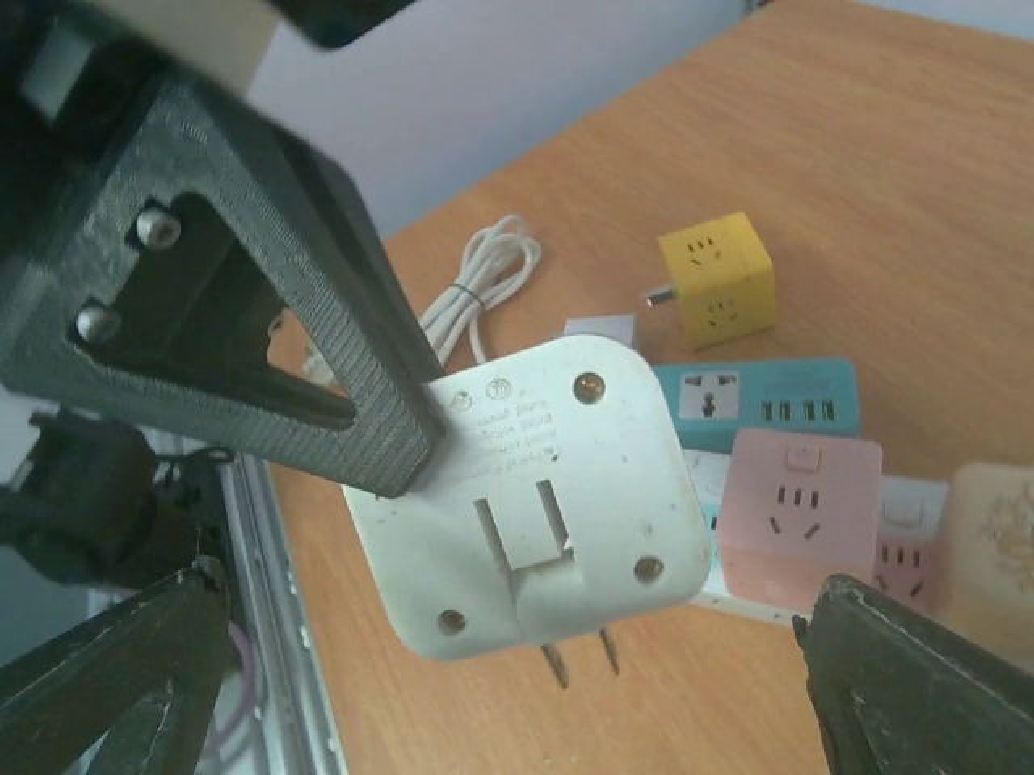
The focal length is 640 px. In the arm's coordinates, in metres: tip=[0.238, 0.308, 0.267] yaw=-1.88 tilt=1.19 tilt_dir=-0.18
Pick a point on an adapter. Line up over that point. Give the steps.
Adapter: at (542, 493)
Where the gripper would land: below the picture
Offset right in the picture ≈ 0.001 m
Offset up in the picture ≈ 0.026 m
Picture right, in the arm's axes = (cos(yaw), sin(yaw)) = (cos(-1.88), sin(-1.88)) = (-0.304, -0.953)
Picture up, in the arm's axes = (-sin(yaw), cos(yaw)) = (0.953, -0.304)
Move = offset right × picture right + offset up × picture up = 0.001 × (-0.304, -0.953) + 0.026 × (0.953, -0.304) = (0.024, -0.009) m
Target = tip + move = (0.238, 0.308) + (0.024, -0.009) = (0.262, 0.299) m
Distance to move = √(0.024² + (-0.009)²) = 0.026 m
Lined up already (within 0.02 m)? 0.026 ≥ 0.02, so no
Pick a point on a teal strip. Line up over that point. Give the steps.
Teal strip: at (760, 396)
Where the gripper would land: below the picture
Offset right in the picture ≈ 0.073 m
Offset up in the picture ≈ 0.195 m
Picture right, in the arm's axes = (cos(yaw), sin(yaw)) = (cos(-1.88), sin(-1.88)) = (-0.304, -0.953)
Picture up, in the arm's axes = (-sin(yaw), cos(yaw)) = (0.953, -0.304)
Move = offset right × picture right + offset up × picture up = 0.073 × (-0.304, -0.953) + 0.195 × (0.953, -0.304) = (0.164, -0.129) m
Target = tip + move = (0.238, 0.308) + (0.164, -0.129) = (0.402, 0.179) m
Distance to move = √(0.164² + (-0.129)²) = 0.209 m
Lined up already (within 0.02 m)? 0.209 ≥ 0.02, so no
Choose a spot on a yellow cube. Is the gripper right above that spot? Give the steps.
Yellow cube: at (714, 280)
Where the gripper would land: below the picture
Offset right in the picture ≈ 0.064 m
Offset up in the picture ≈ 0.265 m
Picture right, in the arm's axes = (cos(yaw), sin(yaw)) = (cos(-1.88), sin(-1.88)) = (-0.304, -0.953)
Picture up, in the arm's axes = (-sin(yaw), cos(yaw)) = (0.953, -0.304)
Move = offset right × picture right + offset up × picture up = 0.064 × (-0.304, -0.953) + 0.265 × (0.953, -0.304) = (0.233, -0.142) m
Target = tip + move = (0.238, 0.308) + (0.233, -0.142) = (0.471, 0.166) m
Distance to move = √(0.233² + (-0.142)²) = 0.273 m
Lined up (within 0.02 m)? 0.273 ≥ 0.02, so no
